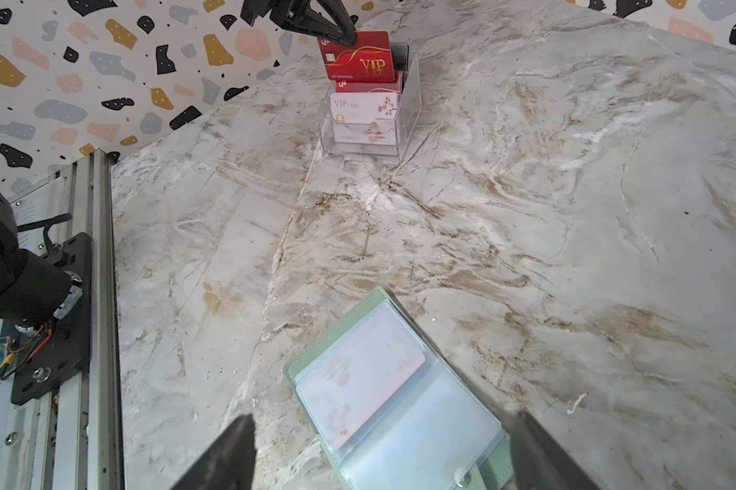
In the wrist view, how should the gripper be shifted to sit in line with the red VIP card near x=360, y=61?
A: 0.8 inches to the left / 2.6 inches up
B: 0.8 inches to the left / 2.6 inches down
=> A
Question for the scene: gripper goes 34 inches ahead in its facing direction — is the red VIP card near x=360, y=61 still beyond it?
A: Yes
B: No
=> B
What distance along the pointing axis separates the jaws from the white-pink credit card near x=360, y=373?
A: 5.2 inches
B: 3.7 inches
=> A
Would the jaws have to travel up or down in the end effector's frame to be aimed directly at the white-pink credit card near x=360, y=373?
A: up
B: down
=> B
